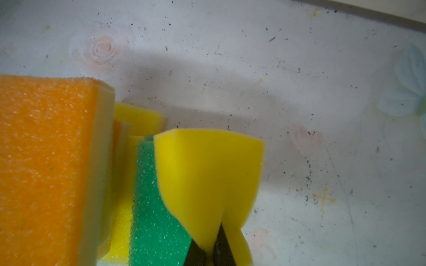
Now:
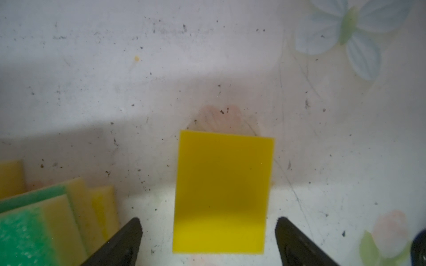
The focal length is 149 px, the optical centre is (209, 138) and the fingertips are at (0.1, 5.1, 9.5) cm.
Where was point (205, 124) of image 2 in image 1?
[294, 137]
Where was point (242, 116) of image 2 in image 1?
[323, 141]
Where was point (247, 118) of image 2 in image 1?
[327, 144]
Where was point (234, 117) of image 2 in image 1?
[317, 140]
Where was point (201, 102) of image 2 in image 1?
[296, 121]
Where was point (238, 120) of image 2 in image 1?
[320, 143]
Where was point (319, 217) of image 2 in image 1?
[368, 245]
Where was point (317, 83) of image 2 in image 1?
[389, 137]
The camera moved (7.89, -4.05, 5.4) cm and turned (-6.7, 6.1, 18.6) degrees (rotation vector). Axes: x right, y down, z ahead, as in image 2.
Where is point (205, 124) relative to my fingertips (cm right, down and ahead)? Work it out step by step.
Same point in image 1: (294, 137)
Lens distortion: small
Corrected for the turn = (294, 137) rotated by (6.7, -6.1, -18.6) degrees = (268, 97)
Shift in x = 268 − 205 = 63 px
Pixels from centre = 268 − 209 = 59 px
Depth = (focal length × move right − pixels from centre × move ahead) / shift = (149 × 7.89 − 59 × 5.4) / 63 = (1175.61 − 318.6) / 63 = 857.01 / 63 = 13.6 cm
Right of the camera = (x − centre x) × depth / focal length = (205 − 209) × 13.6 / 149 = -0.4 cm
Down from the camera = (y − centre y) × depth / focal length = (124 − 138) × 13.6 / 149 = -1.3 cm
From the fingertips = (right, down, depth) − fingertips = (-0.4, -1.3, 13.6) − (0.1, 5.1, 9.5) = (-0.5, -6.4, 4.1) cm
Between the fingers? no
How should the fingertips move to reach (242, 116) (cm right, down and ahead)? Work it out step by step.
Same point in image 1: (323, 141)
Lens distortion: small
Corrected for the turn = (323, 141) rotated by (6.7, -6.1, -18.6) degrees = (294, 92)
Shift in x = 294 − 242 = 52 px
Pixels from centre = 294 − 209 = 85 px
Depth = (focal length × move right − pixels from centre × move ahead) / shift = (149 × 7.89 − 85 × 5.4) / 52 = (1175.61 − 459) / 52 = 716.61 / 52 = 13.8 cm
Right of the camera = (x − centre x) × depth / focal length = (242 − 209) × 13.8 / 149 = 3.1 cm
Down from the camera = (y − centre y) × depth / focal length = (116 − 138) × 13.8 / 149 = -2.0 cm
From the fingertips = (right, down, depth) − fingertips = (3.1, -2.0, 13.8) − (0.1, 5.1, 9.5) = (3.0, -7.1, 4.3) cm
Between the fingers? no
